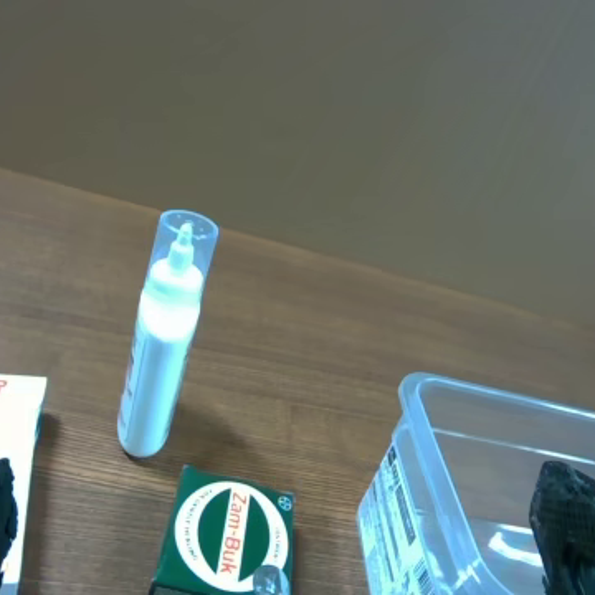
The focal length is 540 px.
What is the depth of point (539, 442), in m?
0.306
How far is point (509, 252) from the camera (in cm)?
64.6
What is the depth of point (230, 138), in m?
0.568
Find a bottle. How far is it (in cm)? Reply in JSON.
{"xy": [185, 238], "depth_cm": 25.6}
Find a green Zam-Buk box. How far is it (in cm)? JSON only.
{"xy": [230, 534], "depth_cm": 25.2}
